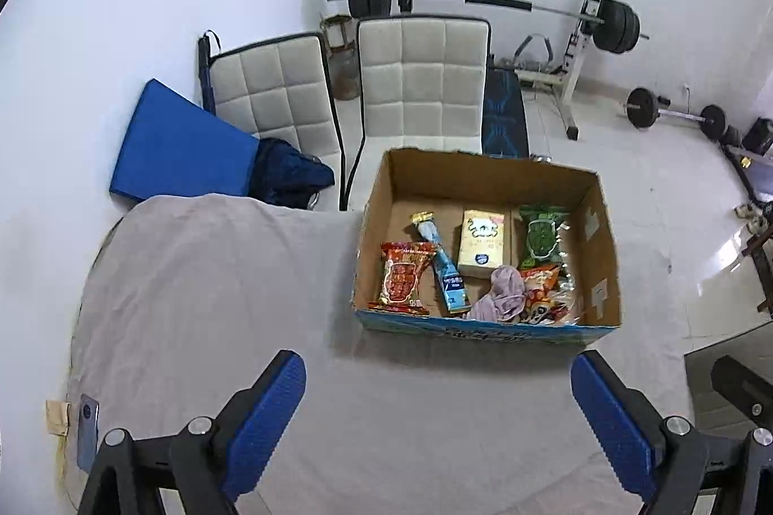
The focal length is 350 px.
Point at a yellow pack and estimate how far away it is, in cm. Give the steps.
Location: (485, 237)
Endpoints: (478, 277), (487, 212)
Size in the image = √((487 - 478)² + (277 - 212)²) = 66 px
Actual size ≈ 10.1 cm
Depth = focal length · actual size / size in the image = 350 · 10.1 / 66 = 53.6 cm
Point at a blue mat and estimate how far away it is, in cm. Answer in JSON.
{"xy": [175, 147], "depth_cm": 63.3}
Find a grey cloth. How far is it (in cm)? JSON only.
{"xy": [220, 299], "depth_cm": 47.7}
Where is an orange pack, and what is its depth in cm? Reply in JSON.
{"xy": [541, 282], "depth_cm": 46.4}
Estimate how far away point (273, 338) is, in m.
0.455
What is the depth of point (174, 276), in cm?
48.5
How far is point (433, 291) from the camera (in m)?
0.503
